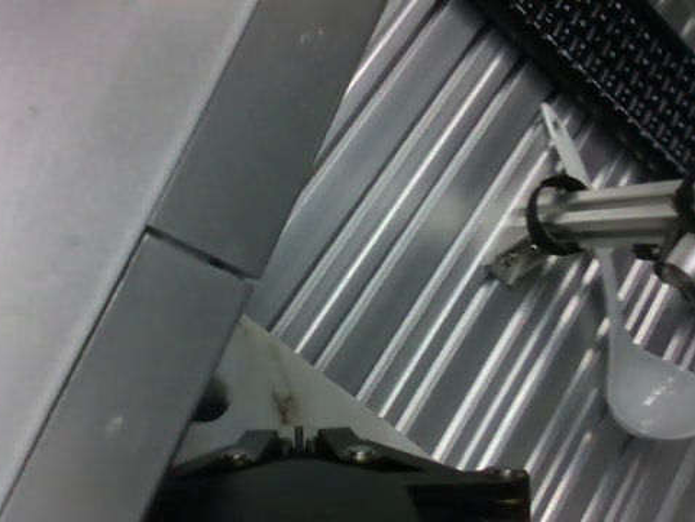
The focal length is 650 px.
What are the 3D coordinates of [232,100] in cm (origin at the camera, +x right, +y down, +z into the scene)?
(-2.2, -3.1, 12.4)

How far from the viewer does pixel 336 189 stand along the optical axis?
44.0 centimetres

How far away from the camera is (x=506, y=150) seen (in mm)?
511

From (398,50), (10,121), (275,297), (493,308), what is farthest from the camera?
(493,308)

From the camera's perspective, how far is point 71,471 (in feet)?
0.36

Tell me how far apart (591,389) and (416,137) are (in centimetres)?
25.5

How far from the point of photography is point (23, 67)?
106mm

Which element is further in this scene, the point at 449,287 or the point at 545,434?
the point at 545,434

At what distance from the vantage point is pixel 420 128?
474 millimetres

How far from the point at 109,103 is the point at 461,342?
1.328 ft

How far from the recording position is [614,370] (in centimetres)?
54.6

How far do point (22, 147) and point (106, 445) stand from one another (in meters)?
0.05

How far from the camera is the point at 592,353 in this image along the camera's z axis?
550 mm

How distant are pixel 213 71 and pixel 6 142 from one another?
0.04 metres

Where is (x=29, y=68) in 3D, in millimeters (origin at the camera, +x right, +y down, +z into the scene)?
(-53, -32, 107)

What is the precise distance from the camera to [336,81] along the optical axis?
0.444 feet

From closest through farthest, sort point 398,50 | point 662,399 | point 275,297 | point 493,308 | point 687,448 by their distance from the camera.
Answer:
1. point 275,297
2. point 398,50
3. point 493,308
4. point 662,399
5. point 687,448

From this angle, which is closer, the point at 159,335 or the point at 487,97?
the point at 159,335

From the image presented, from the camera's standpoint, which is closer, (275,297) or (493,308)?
(275,297)

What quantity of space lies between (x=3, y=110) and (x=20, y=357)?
1.60 inches

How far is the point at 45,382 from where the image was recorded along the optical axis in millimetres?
108

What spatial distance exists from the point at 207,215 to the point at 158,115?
0.02 metres

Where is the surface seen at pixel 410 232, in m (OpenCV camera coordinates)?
(0.045, -0.020, 0.469)
